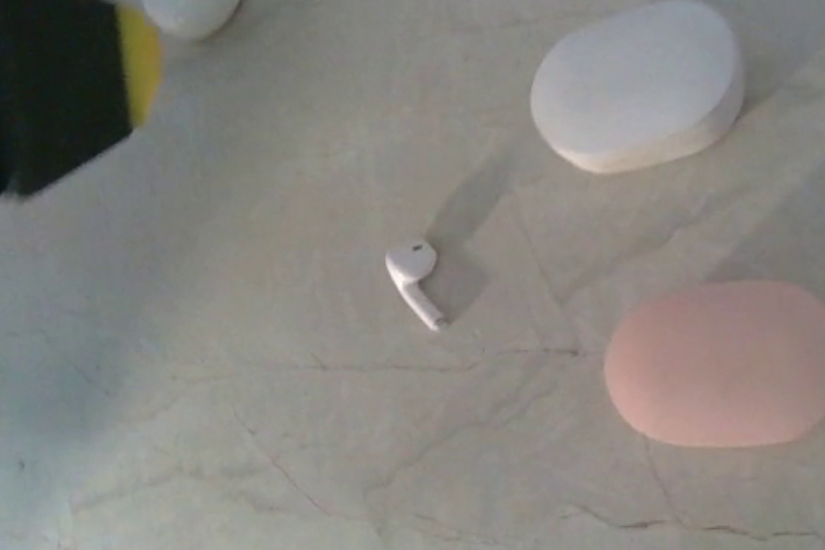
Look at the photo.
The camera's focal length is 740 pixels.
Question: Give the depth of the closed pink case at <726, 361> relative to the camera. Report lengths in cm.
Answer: It's roughly 17.9 cm from the lens.

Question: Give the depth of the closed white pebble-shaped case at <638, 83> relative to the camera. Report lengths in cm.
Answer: It's roughly 19.9 cm from the lens.

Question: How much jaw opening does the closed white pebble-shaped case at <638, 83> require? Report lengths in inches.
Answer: About 2.3 in, judging by the image.

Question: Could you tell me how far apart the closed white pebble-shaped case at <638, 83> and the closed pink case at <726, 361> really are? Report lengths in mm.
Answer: Around 79 mm.

